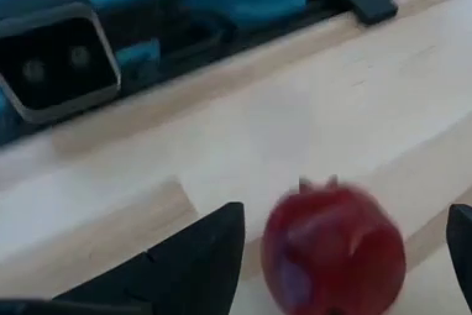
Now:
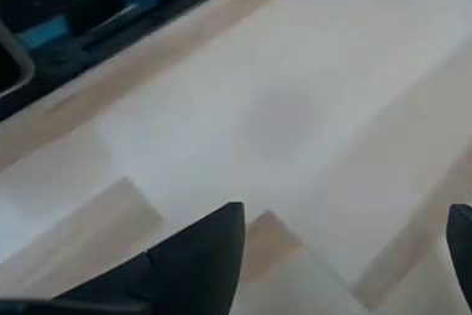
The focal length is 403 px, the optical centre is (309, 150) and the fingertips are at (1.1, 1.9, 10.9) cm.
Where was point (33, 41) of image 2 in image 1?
[121, 59]
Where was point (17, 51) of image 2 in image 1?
[113, 65]
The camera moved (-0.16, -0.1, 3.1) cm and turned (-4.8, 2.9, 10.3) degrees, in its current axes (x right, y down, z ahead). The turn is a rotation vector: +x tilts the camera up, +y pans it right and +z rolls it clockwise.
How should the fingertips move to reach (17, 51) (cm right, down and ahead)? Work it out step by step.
Match in image 1: (113, 65)
Lens distortion: small
Without the rotation = (113, 65) rotated by (4.8, -2.9, -10.3) degrees = (67, 67)
Parallax in x = 67 - 17 = 50 px
Pixels from centre = 67 - 309 = -242 px
Depth = (focal length · move right - pixels from centre · move ahead) / parallax = (403 · (-0.16) - (-242) · 3.1) / 50 = (-64.48 - (-750.2)) / 50 = 685.72 / 50 = 13.7 cm
Right of the camera = (x - centre x) · depth / focal length = (17 - 309) · 13.7 / 403 = -9.9 cm
Down from the camera = (y - centre y) · depth / focal length = (51 - 150) · 13.7 / 403 = -3.4 cm
Offset = (right, down, depth) - fingertips = (-9.9, -3.4, 13.7) - (1.1, 1.9, 10.9) = (-11.0, -5.3, 2.8) cm
Is that point where the fingertips would close? no
